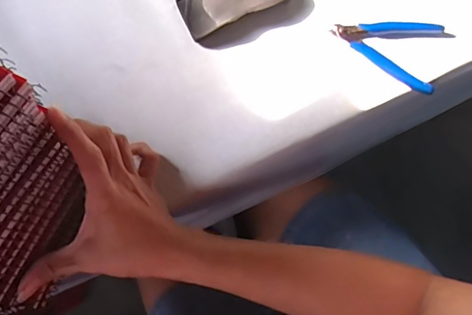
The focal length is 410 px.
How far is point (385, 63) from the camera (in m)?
0.432
